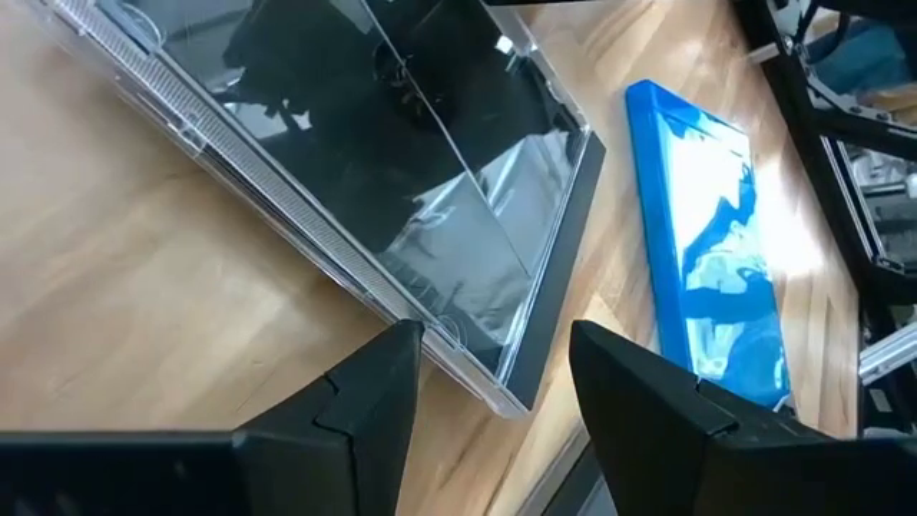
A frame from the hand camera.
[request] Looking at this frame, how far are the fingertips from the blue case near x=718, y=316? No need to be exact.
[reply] About 0.19 metres.
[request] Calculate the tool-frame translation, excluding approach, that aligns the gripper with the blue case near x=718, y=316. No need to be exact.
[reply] Right 0.13 metres, down 0.06 metres.
